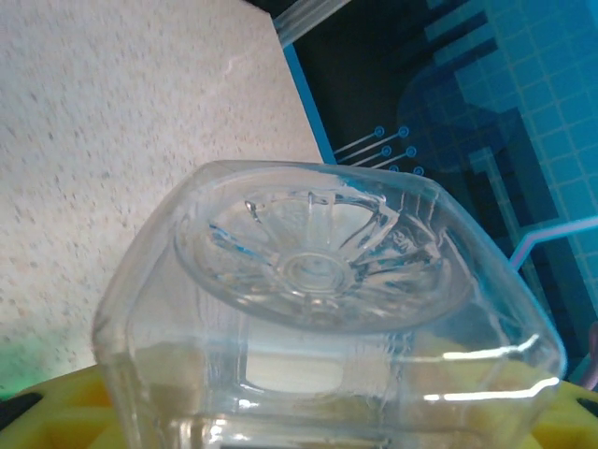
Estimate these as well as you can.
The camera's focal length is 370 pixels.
camera range to the point at x=54, y=252 - 253 mm
sensor-to-point at x=442, y=173 distance - 600 mm
d(the point at x=192, y=131, the point at x=400, y=140) - 372 mm
estimated depth of the point at x=586, y=209 - 506 mm
